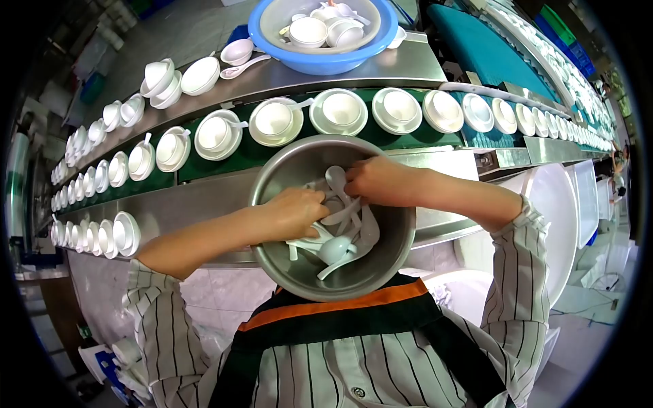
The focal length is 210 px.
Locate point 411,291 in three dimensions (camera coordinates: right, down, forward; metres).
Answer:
(0.119, 0.135, 0.247)

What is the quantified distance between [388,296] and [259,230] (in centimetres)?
18.8

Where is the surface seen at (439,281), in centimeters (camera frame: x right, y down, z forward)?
(59.9, 46.4, 90.3)

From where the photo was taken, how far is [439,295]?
37.37 inches

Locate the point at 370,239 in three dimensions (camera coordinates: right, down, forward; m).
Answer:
(0.080, 0.082, 0.356)

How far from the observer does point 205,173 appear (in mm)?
457

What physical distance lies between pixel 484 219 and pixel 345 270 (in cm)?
25.2

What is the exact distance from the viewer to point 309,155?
428 mm

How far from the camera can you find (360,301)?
245 mm

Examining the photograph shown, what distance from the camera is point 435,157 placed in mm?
410

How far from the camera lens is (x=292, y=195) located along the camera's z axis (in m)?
0.29

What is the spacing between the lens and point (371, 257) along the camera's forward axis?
345mm

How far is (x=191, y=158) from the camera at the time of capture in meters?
0.46

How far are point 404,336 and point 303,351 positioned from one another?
0.11 meters

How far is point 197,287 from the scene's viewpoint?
1298 millimetres
